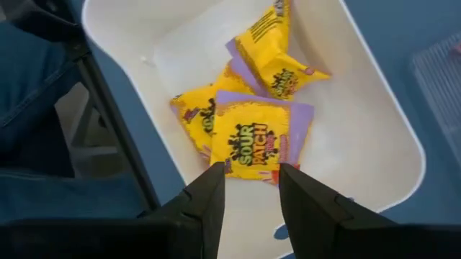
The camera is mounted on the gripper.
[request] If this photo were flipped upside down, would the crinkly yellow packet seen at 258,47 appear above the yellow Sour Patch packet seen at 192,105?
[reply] no
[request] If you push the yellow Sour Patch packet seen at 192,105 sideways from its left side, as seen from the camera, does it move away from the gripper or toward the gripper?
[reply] toward the gripper
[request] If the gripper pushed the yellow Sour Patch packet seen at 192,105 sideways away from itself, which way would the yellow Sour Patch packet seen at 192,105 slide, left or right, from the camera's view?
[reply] left
